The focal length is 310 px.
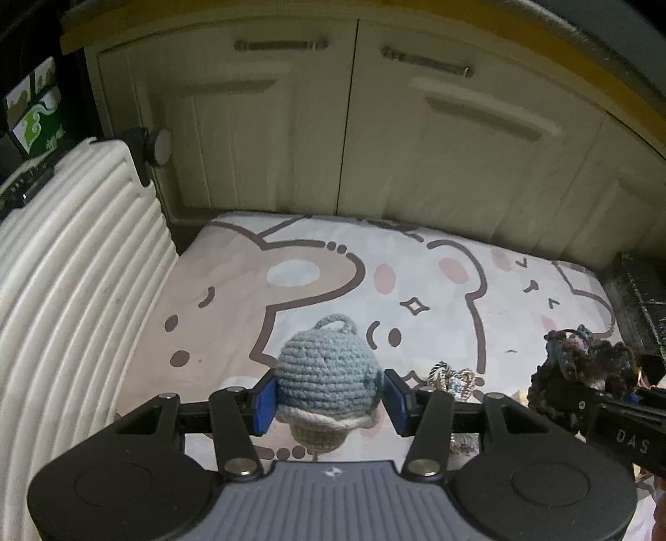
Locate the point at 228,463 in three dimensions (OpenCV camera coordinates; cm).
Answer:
(-2.4, 3.6, 6.1)

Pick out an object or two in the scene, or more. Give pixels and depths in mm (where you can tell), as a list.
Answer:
- bear-print mat (437, 291): 384 mm
- striped cord knot (451, 377)
- ribbed white panel (70, 291): 202 mm
- grey crocheted toy (327, 381): 124 mm

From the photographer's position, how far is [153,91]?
0.288 meters

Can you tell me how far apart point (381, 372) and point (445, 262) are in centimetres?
32.5

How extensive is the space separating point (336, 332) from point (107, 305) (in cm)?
26.3

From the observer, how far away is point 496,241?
461 millimetres

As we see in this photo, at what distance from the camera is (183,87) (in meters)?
0.291

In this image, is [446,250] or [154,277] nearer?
[154,277]

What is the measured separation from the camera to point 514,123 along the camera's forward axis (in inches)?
11.69

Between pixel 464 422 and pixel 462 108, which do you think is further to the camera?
pixel 462 108

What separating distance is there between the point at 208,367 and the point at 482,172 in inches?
16.66

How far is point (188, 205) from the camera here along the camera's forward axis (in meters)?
0.454

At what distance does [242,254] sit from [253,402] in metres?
0.327

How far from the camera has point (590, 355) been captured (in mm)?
146

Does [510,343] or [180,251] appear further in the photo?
[180,251]

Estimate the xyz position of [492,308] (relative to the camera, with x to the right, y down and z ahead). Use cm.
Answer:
(21.4, 0.6, 37.7)

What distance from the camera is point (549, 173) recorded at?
0.342 m

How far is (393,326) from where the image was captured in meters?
0.348
